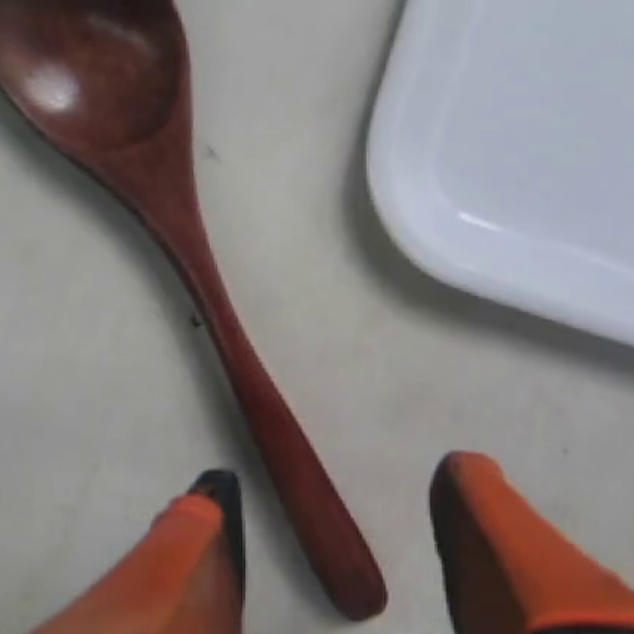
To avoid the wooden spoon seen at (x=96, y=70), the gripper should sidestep right.
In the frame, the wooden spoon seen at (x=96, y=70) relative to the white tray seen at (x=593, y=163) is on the left.
